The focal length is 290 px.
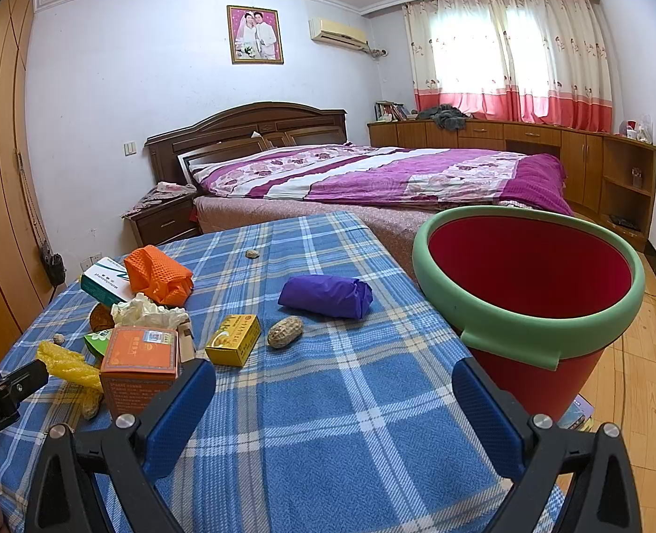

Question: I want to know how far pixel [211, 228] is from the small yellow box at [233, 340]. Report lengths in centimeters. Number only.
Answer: 158.5

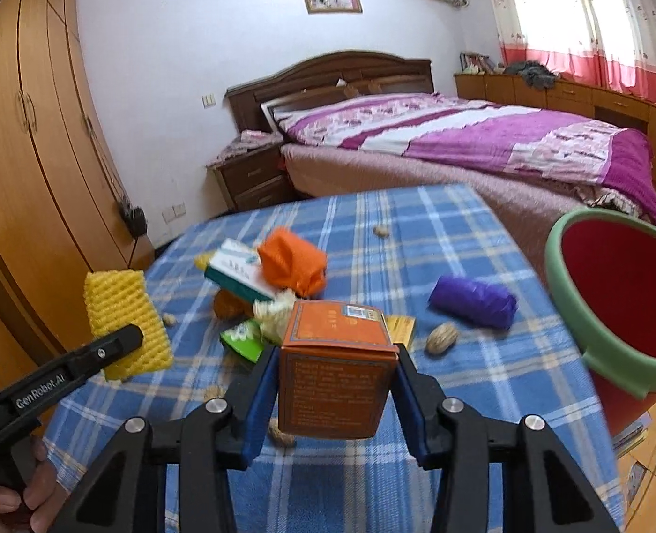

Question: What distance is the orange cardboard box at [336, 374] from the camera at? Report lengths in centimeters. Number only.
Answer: 9.9

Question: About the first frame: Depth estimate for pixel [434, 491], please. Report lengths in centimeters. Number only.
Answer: 9.0

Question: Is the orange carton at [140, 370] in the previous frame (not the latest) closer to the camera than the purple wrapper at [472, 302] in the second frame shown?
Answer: yes

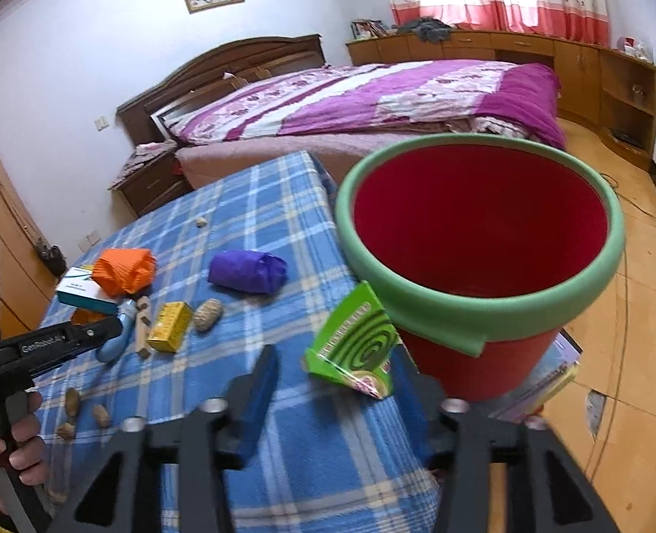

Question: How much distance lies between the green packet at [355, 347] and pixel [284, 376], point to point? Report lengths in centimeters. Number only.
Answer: 5.1

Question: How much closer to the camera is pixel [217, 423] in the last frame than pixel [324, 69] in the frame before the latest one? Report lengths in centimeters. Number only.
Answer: 185.6

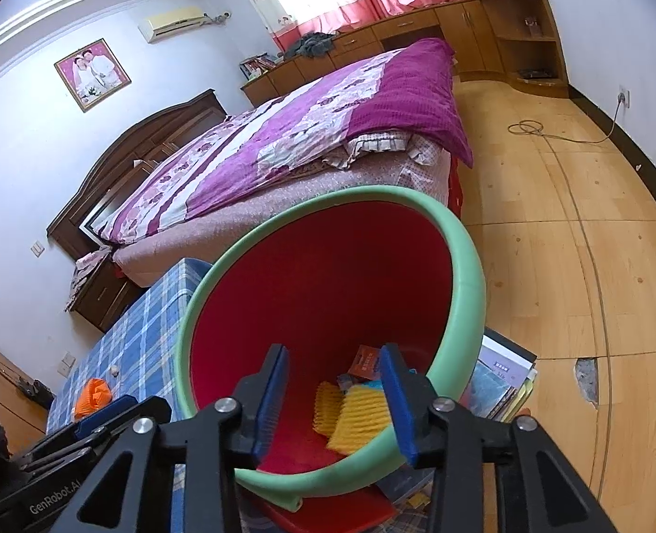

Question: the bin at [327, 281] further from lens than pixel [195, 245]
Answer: no

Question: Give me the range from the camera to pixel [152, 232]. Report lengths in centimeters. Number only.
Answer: 119.6

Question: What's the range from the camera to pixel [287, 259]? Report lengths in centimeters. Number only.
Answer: 29.8

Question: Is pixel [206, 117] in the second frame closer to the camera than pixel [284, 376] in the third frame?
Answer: no

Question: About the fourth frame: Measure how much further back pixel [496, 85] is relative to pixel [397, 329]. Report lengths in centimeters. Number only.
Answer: 137.5

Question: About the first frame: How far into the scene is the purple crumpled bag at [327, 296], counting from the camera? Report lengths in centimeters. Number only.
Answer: 21.7

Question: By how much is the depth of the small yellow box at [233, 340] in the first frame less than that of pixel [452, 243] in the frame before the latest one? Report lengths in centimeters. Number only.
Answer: 17.0

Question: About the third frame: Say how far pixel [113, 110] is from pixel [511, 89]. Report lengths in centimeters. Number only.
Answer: 225.4

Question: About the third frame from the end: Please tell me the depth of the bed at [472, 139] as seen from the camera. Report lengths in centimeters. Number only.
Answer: 79.6

